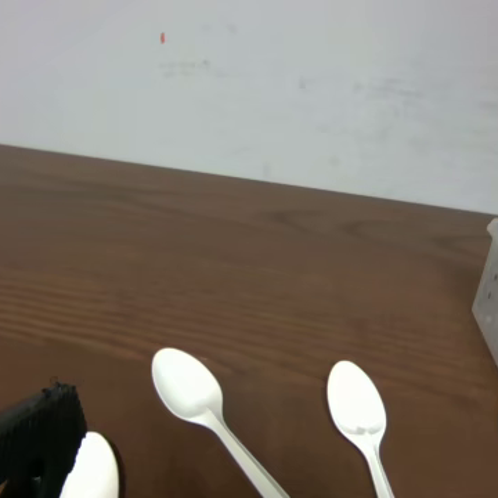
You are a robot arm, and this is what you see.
Measured along the approach axis, the fingertips are short of the spoon at [353, 394] by 16 cm.
Measured left/right from the fingertips, the spoon at [353, 394] sits 5 cm to the right.
Expressed in the hand's own frame, the displacement to the white utensil handle at [260, 477] is 1 cm to the left, 16 cm down and 10 cm forward.
